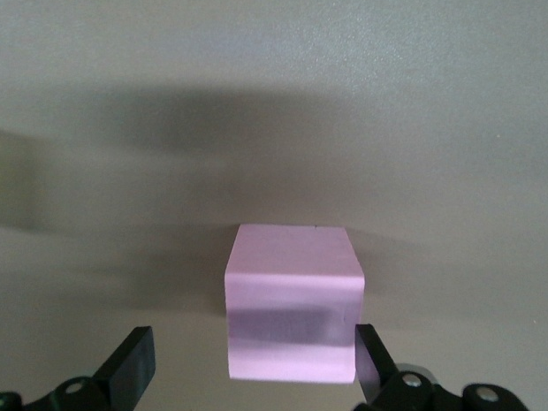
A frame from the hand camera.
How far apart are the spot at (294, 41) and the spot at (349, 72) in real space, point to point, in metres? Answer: distance from the spot at (294, 41) to the spot at (349, 72) is roughly 0.032 m
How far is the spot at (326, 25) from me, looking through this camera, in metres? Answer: Measured from the camera, the spot at (326, 25) is 0.166 m away.
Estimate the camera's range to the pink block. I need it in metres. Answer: From the viewpoint of this photo, the pink block is 0.155 m away.
